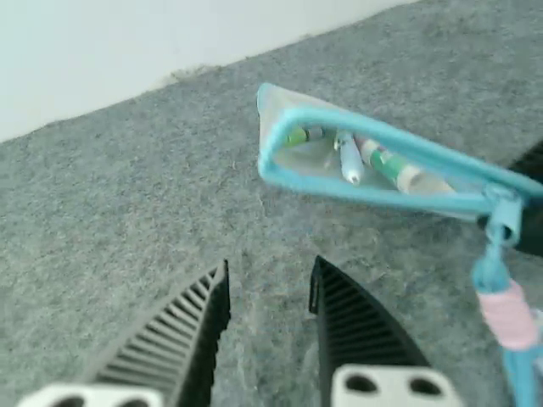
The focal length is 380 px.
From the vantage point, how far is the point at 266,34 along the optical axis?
17.31 inches

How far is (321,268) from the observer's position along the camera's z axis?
13.0cm

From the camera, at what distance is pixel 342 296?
113mm

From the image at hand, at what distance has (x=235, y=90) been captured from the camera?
408 millimetres

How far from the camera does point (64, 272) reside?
284 mm

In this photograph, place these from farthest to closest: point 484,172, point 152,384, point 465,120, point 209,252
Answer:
point 465,120 > point 209,252 > point 484,172 > point 152,384

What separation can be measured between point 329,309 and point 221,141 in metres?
0.270

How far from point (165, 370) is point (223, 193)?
0.235 meters

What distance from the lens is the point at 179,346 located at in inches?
3.42

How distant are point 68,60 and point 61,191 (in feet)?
0.454

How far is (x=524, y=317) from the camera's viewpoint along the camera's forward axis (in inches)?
5.57

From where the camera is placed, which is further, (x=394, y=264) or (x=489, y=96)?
(x=489, y=96)

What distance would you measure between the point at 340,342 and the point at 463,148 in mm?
261

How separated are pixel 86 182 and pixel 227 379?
227 mm

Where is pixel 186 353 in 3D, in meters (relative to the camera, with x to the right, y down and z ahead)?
(-0.019, 0.033, 0.085)

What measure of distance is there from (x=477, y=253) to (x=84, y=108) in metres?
0.403

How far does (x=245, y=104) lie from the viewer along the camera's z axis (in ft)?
1.275

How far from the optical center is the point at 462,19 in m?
0.417

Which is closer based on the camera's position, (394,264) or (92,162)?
(394,264)

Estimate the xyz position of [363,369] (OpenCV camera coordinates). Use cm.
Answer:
(1.9, 3.3, 7.8)

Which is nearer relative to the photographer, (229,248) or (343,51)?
(229,248)

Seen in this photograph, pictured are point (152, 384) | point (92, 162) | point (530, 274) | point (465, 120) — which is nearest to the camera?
point (152, 384)

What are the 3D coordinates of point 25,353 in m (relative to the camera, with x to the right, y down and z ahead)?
(-0.157, 0.096, 0.246)
